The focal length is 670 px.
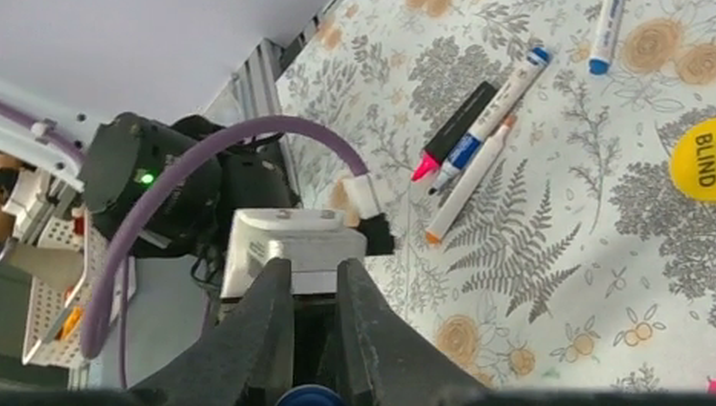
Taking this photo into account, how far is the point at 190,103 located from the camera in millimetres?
971

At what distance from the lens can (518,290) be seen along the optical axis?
45.1 cm

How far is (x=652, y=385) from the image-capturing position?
14.38 inches

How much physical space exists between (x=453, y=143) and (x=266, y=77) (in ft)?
1.354

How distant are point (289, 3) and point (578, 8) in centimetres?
48.7

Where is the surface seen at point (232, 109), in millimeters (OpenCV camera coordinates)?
(-176, -131, 915)

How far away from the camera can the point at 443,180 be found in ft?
1.739

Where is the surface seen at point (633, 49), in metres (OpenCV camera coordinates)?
(0.183, -0.102, 0.449)

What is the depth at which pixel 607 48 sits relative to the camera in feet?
1.498

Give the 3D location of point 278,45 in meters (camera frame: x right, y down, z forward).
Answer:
(-0.114, -0.223, 0.927)

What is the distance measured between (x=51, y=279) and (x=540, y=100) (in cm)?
79.8

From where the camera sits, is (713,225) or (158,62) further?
(158,62)

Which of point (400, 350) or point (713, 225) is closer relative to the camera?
point (400, 350)

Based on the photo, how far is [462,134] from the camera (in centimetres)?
52.7

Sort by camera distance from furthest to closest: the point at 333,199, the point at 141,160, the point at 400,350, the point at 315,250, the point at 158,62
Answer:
the point at 158,62 > the point at 333,199 > the point at 141,160 > the point at 315,250 > the point at 400,350

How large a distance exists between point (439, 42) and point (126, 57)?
19.18 inches

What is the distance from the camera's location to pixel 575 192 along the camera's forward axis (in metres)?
0.444

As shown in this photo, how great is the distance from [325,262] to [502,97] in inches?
11.35

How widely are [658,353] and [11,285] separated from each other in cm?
272.1

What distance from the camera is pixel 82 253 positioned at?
0.998m

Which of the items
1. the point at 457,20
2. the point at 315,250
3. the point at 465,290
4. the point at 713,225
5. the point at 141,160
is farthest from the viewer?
the point at 457,20

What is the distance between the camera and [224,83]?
0.960 metres
